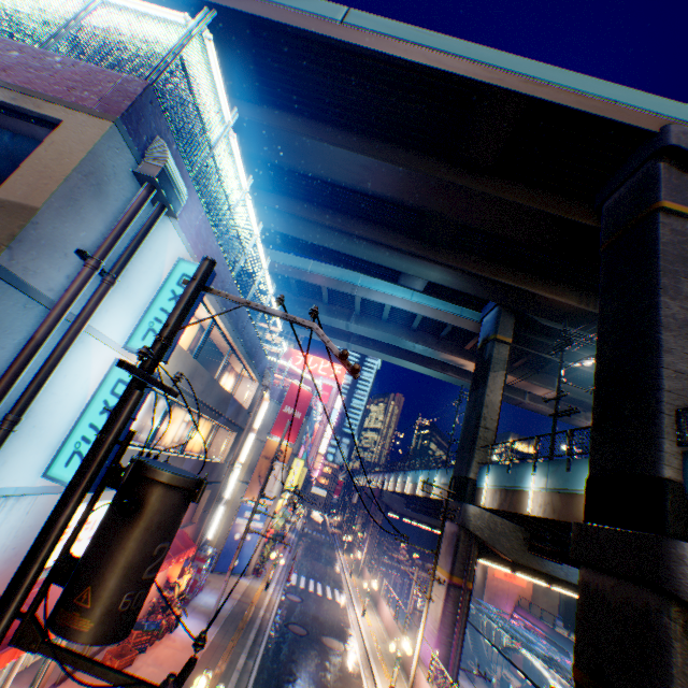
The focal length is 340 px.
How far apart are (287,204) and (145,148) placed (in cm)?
2087

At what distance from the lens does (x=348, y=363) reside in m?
4.88

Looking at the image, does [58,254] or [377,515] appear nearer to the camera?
[58,254]

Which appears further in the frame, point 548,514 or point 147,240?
point 548,514

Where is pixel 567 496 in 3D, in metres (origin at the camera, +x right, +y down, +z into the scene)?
(9.34, 6.37, 14.41)

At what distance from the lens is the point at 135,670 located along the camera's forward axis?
1160cm

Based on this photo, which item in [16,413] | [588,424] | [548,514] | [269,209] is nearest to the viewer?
[16,413]

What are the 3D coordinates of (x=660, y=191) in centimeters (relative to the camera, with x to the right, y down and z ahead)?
(1305, -627, 1418)

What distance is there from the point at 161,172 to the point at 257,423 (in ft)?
58.8

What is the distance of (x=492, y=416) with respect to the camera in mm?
24703

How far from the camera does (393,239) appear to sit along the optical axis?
25.6 metres

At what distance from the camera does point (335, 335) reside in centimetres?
4194

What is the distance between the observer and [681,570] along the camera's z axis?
8.74 m

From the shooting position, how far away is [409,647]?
15875 millimetres

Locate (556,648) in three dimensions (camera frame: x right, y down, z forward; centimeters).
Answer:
(2035, 2921, 3297)

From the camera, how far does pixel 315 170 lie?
21.3 metres

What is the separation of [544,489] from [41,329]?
18.9 m

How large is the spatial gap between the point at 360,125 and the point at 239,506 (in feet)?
83.5

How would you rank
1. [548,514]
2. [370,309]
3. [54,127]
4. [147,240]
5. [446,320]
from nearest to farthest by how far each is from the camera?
[54,127] < [147,240] < [548,514] < [446,320] < [370,309]

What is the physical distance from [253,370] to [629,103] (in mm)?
21794

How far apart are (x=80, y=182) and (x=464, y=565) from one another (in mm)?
25200

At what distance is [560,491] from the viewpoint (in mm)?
14852

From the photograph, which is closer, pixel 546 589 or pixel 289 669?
pixel 289 669
